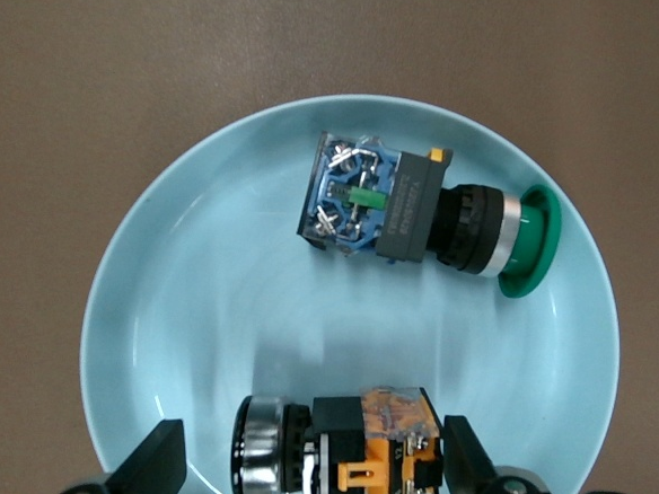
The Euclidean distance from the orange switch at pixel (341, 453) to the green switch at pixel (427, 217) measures 7.8 cm.
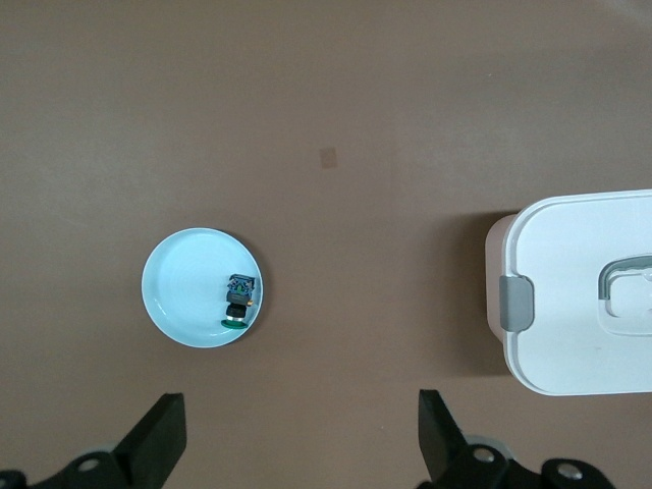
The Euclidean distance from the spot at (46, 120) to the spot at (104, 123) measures 8.9 cm.
